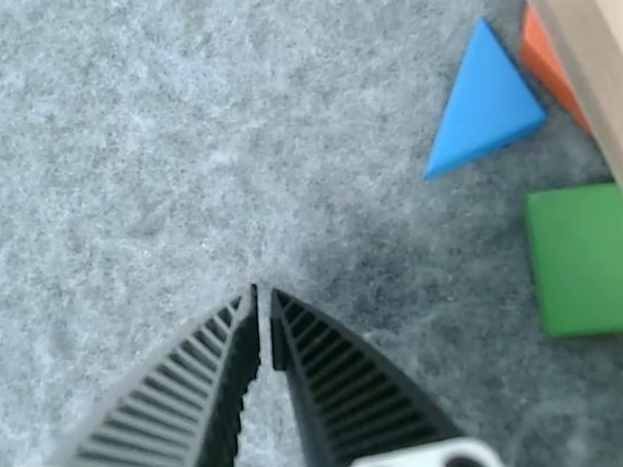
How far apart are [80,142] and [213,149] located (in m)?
0.04

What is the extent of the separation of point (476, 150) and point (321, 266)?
4.9 centimetres

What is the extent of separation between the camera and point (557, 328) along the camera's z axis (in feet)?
0.37

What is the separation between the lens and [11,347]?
161 millimetres

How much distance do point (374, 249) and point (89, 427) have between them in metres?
0.08

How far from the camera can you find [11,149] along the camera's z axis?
169 mm

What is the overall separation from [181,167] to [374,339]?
0.07 m

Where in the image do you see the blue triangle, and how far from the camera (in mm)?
[486,104], 129 mm

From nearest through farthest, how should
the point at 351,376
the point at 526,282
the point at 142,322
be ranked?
the point at 351,376 < the point at 526,282 < the point at 142,322

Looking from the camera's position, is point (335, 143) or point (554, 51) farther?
point (335, 143)

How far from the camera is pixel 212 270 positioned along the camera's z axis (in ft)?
0.48

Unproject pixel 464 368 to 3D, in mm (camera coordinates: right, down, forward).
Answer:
(37, 33, 130)

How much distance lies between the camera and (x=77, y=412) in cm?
15.3

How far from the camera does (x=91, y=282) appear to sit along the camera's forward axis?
157 mm

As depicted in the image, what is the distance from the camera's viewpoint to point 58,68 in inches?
6.62

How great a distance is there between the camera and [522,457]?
0.12m

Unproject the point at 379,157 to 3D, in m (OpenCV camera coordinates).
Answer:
(0.018, -0.020, 0.141)

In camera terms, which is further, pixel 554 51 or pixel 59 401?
pixel 59 401
